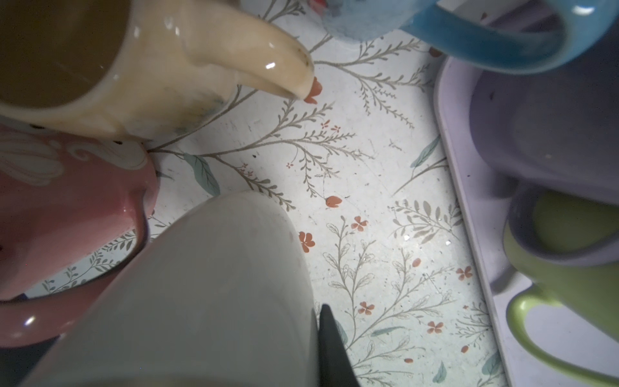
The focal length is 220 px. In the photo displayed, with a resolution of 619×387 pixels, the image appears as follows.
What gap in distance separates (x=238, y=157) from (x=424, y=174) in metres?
0.13

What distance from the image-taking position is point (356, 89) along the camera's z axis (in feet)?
0.46

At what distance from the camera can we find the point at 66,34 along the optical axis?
0.11 meters

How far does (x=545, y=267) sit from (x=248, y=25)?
200mm

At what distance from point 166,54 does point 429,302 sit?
0.23 meters

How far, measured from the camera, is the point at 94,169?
118mm

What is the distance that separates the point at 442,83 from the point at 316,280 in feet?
0.52

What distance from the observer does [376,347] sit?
0.662 feet

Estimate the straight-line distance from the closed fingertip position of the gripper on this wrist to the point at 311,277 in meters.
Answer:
0.09

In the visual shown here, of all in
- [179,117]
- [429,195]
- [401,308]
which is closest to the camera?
[179,117]

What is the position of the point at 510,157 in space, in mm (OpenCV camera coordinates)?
(112, -19, 121)

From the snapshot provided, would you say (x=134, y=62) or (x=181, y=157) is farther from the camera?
(x=181, y=157)

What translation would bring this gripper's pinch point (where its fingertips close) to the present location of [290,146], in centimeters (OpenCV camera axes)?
(-1.3, -8.2, 6.1)

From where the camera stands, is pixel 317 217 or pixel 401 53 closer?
pixel 401 53

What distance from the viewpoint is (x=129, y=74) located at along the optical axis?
0.07 meters

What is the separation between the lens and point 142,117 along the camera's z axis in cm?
8.2

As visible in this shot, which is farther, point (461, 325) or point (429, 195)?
point (461, 325)

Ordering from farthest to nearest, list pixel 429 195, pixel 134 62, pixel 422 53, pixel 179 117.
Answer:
pixel 429 195 > pixel 422 53 > pixel 179 117 > pixel 134 62

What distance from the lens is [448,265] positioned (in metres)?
0.17

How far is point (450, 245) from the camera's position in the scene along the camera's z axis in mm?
167

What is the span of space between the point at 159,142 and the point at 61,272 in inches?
6.63

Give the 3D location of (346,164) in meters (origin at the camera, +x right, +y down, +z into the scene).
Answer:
(0.026, -0.019, 0.156)

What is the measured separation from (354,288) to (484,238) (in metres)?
0.10

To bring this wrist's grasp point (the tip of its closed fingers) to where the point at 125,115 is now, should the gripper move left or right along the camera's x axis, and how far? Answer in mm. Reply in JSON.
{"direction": "left", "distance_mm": 66}

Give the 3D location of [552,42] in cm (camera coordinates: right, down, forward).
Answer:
(7.3, -4.3, 6.5)

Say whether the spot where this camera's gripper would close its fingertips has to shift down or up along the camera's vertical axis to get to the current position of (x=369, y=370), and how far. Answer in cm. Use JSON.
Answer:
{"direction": "down", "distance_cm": 10.9}

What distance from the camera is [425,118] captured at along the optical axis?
14.3 cm
